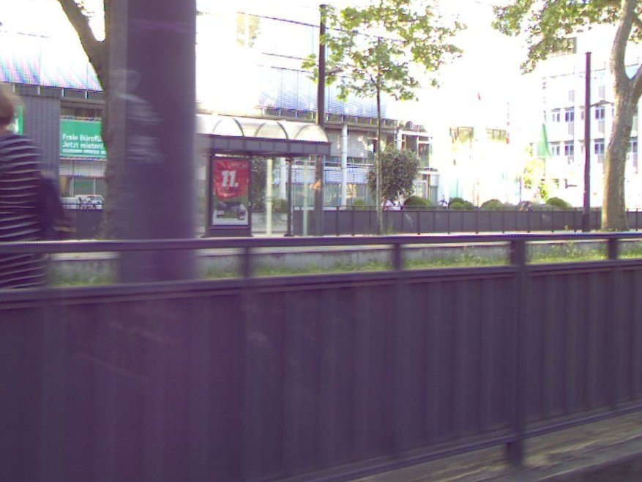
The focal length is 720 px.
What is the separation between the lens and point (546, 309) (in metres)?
3.47

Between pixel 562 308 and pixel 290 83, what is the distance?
4596 cm

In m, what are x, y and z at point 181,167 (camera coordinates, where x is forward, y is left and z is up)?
(2.48, 0.49, 0.25)

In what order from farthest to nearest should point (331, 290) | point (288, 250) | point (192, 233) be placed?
point (288, 250) → point (331, 290) → point (192, 233)

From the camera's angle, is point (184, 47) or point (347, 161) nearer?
point (184, 47)

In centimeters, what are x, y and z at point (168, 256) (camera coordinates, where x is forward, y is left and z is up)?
(241, 52, -5)

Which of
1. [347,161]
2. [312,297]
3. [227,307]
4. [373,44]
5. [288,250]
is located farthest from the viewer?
[347,161]

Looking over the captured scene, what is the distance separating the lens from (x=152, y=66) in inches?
93.3

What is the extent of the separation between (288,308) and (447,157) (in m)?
55.0

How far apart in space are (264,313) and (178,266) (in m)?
5.82

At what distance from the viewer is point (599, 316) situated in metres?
3.80

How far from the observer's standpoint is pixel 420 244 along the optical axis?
17.3m

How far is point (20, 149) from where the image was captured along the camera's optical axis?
10.7ft

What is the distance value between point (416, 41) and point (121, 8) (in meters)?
19.9

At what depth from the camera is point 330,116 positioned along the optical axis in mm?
52556

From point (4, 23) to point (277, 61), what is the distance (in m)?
18.3

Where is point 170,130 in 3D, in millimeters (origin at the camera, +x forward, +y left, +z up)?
(2407, 519, 365)

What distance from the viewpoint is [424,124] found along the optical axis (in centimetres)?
5972

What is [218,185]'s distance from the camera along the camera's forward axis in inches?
763

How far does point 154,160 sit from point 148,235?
0.30m

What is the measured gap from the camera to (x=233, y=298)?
9589 millimetres

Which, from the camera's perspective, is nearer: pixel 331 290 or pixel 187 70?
pixel 187 70

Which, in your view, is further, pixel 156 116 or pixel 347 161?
pixel 347 161
